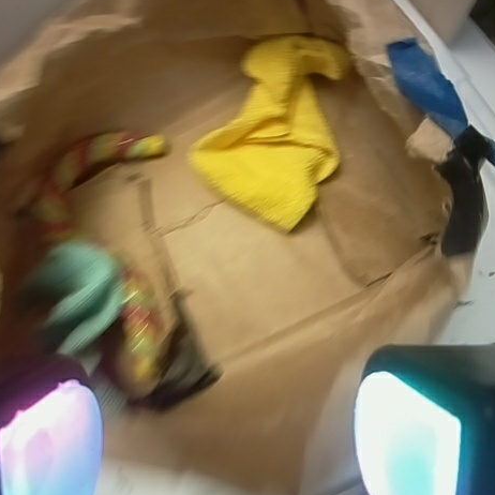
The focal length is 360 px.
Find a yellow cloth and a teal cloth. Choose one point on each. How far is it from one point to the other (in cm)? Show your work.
Yellow cloth: at (276, 136), depth ≈ 21.8 cm
Teal cloth: at (78, 287), depth ≈ 19.9 cm
Gap in the image plane ≈ 14.7 cm
Depth gap = 21.8 − 19.9 = 1.9 cm
Distance = √(gap in the image plane² + depth gap²) = √(14.7² + 1.9²) = 14.8 cm
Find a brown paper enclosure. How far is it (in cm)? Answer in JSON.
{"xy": [244, 314], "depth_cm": 21.9}
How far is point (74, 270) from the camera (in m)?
0.203
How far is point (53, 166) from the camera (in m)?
0.238
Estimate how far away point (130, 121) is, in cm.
24.7
